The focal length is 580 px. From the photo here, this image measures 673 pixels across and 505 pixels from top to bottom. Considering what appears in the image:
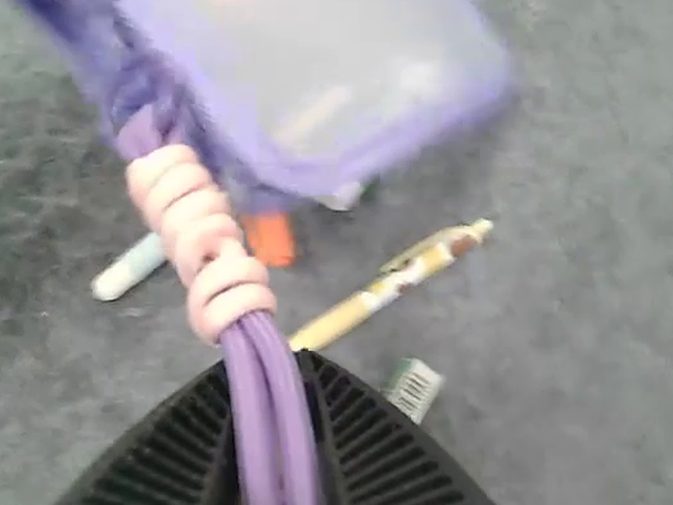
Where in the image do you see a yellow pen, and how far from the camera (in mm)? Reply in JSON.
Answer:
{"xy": [391, 285], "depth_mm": 264}

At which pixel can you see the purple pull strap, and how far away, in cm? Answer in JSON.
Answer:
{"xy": [258, 339], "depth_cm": 11.0}

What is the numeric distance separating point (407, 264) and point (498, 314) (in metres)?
0.05

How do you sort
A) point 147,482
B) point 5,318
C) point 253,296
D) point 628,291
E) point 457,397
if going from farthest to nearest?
point 628,291 → point 457,397 → point 5,318 → point 253,296 → point 147,482

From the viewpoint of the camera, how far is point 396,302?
0.27 metres

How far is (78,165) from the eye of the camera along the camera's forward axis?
0.804 ft

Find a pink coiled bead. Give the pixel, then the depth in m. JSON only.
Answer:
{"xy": [198, 238], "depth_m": 0.115}

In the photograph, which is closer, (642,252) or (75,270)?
(75,270)

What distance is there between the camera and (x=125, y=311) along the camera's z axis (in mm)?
238

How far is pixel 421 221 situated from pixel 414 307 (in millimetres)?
43

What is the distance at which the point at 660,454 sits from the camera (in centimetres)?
29.3

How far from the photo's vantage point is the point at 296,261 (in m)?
0.26

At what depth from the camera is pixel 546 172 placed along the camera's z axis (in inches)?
12.17

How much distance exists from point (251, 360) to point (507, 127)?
0.24m

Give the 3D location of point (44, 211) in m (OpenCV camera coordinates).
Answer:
(-0.120, -0.017, 0.238)

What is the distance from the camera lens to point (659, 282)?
315 mm

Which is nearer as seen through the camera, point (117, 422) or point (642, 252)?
point (117, 422)

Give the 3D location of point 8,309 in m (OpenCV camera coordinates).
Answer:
(-0.129, 0.022, 0.227)

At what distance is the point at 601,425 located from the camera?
28.7 cm

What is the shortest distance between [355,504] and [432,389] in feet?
0.57
